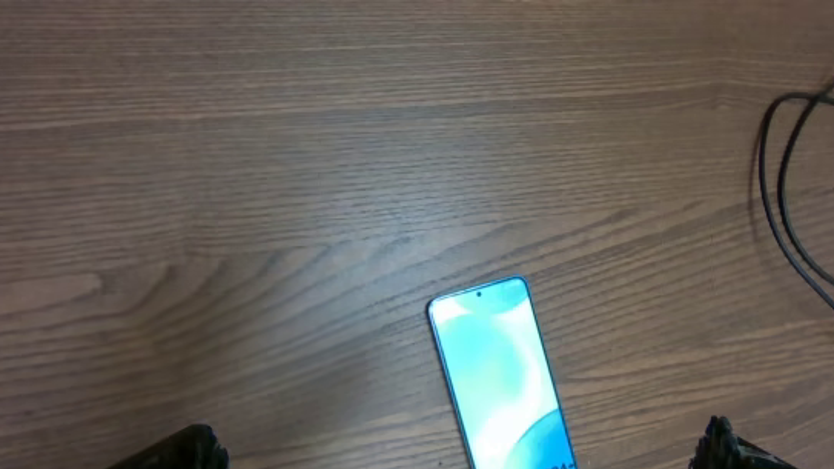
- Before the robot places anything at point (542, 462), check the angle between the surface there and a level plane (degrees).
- 2 degrees
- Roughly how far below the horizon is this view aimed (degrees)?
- 75 degrees
